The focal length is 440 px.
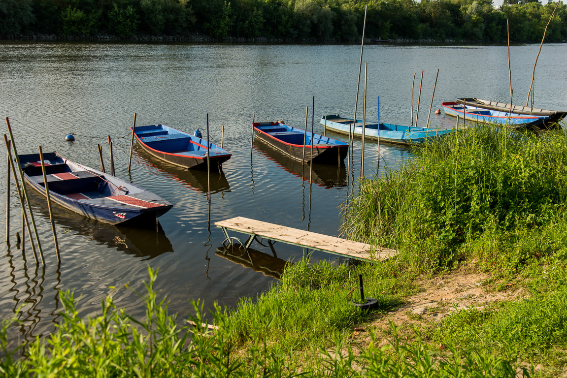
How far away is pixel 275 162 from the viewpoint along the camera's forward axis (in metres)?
19.8

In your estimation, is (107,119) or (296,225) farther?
(107,119)

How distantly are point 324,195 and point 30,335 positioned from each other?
10086mm

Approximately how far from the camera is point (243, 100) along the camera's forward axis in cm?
3353

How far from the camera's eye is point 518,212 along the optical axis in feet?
27.1

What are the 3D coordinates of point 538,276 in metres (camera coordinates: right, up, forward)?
(3.70, -1.28, 6.46)

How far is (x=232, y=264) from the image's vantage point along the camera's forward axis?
34.8 ft

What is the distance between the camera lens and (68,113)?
2709 centimetres

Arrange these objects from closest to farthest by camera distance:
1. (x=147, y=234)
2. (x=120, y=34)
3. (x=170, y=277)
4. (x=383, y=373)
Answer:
(x=383, y=373), (x=170, y=277), (x=147, y=234), (x=120, y=34)

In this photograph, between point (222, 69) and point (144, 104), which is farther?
point (222, 69)

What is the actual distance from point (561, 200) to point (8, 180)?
449 inches

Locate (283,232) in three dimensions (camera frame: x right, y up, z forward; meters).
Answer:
(0.01, -1.00, 10.26)

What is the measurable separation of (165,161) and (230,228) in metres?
9.24

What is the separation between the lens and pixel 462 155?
30.7 ft

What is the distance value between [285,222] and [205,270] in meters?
3.52

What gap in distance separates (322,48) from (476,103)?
51116mm

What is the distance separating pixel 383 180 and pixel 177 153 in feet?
35.0

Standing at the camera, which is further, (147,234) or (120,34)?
(120,34)

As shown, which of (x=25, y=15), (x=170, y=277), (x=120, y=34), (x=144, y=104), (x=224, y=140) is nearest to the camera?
(x=170, y=277)

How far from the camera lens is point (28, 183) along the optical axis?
14.6 meters

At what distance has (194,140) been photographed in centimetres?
1986

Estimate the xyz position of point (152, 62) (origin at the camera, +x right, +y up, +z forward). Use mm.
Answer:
(-14811, 14338, 50219)

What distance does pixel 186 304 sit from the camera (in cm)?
893
